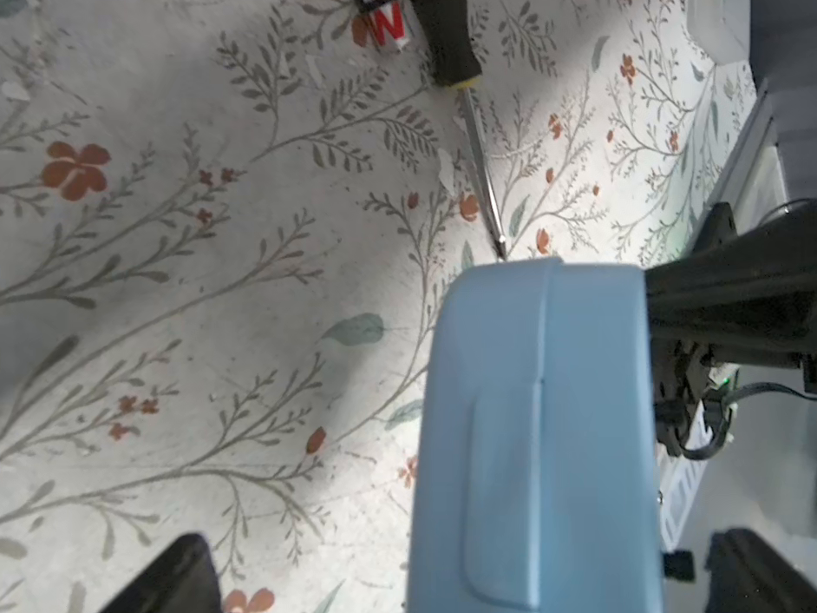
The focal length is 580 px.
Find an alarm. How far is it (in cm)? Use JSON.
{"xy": [527, 477], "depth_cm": 7.8}
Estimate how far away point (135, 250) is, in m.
0.144
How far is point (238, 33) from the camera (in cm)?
16.8
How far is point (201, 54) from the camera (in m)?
0.159
